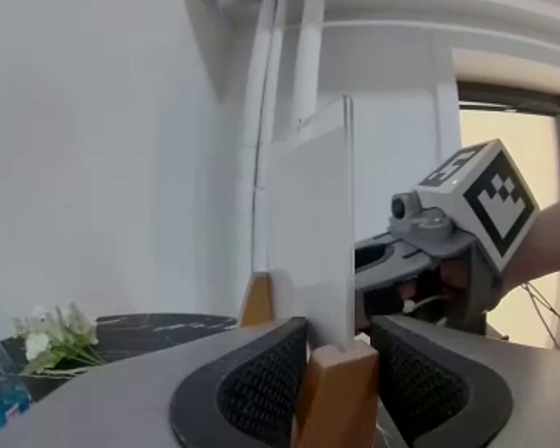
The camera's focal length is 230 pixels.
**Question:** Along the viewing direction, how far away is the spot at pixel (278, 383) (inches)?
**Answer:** 3.2 inches

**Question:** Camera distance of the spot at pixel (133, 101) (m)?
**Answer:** 0.653 meters

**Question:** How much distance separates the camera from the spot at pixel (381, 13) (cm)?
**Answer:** 80.5 centimeters

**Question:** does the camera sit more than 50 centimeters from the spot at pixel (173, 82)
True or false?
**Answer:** true

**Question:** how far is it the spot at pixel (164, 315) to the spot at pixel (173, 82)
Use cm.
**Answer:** 80.2 centimeters

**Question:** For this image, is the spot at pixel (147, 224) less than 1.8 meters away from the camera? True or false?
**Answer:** true

